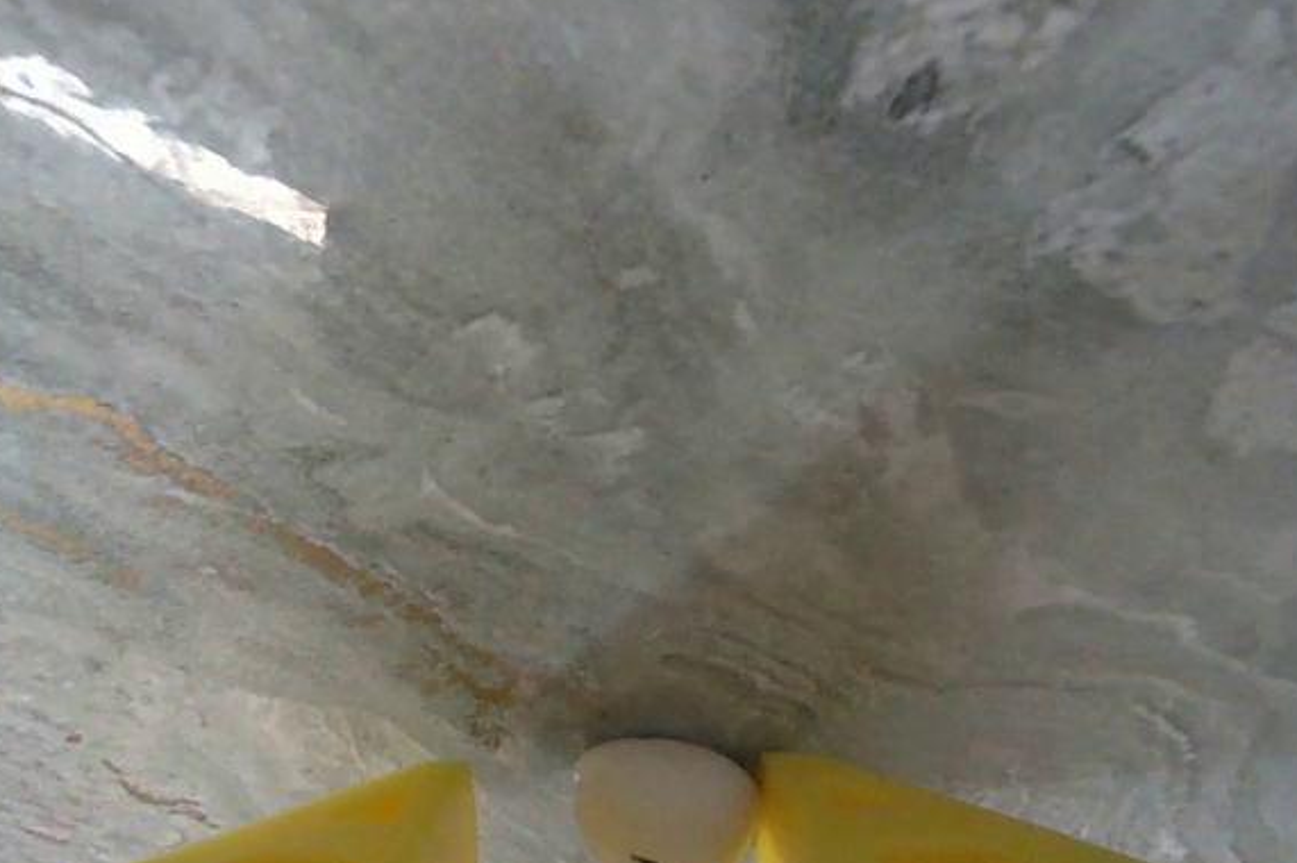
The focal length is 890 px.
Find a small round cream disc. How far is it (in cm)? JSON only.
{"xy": [664, 807], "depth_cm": 8.4}
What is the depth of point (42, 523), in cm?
7.7
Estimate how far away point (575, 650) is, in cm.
8.2
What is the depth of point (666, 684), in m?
0.084
